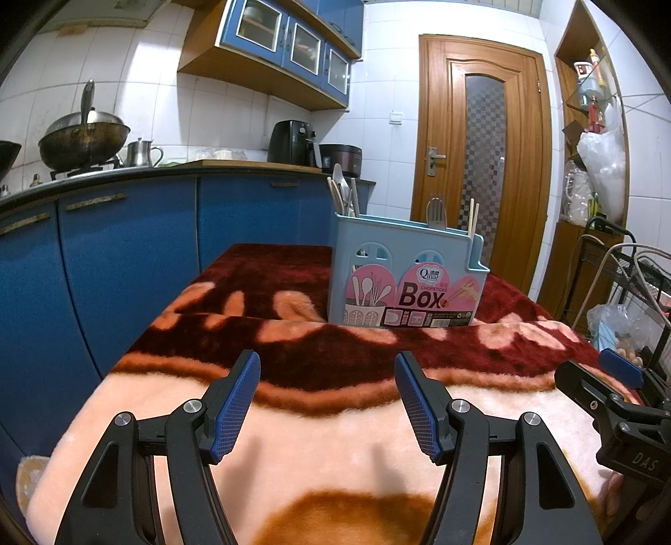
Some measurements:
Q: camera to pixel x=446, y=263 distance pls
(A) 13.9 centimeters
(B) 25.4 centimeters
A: (B) 25.4 centimeters
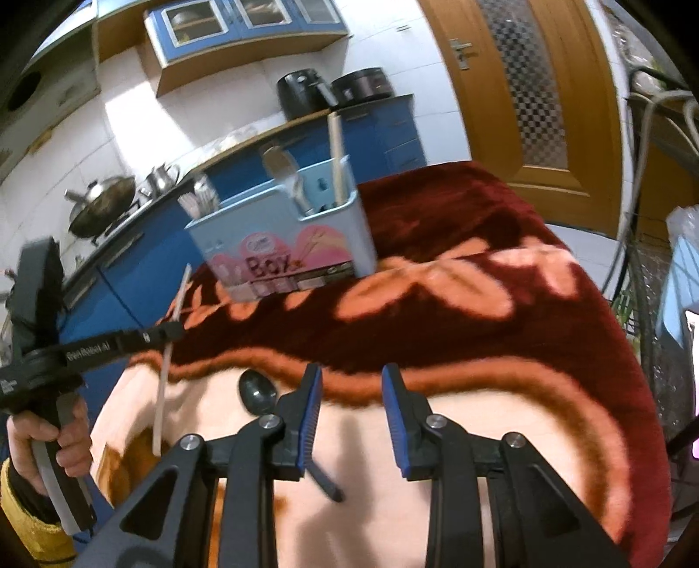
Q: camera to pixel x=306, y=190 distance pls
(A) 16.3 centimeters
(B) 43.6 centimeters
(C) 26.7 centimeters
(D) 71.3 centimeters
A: (C) 26.7 centimeters
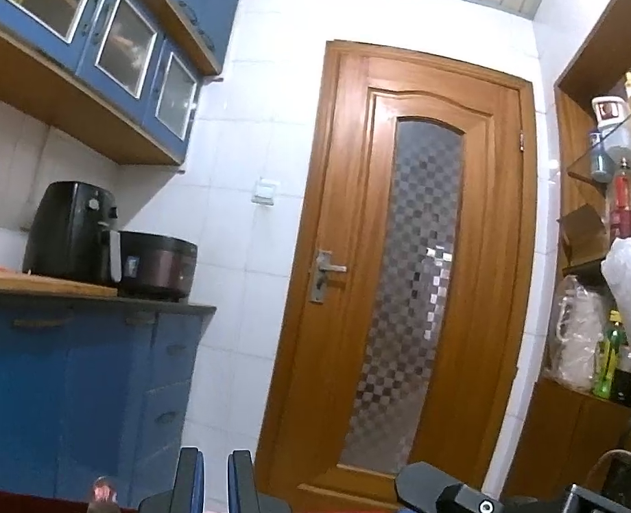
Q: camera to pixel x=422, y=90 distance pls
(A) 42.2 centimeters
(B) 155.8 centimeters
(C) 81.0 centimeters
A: (B) 155.8 centimeters
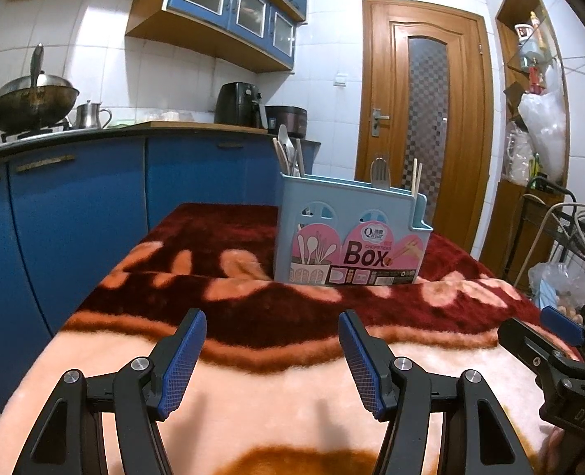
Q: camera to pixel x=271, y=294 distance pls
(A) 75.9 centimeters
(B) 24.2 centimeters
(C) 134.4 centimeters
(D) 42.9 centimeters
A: (B) 24.2 centimeters
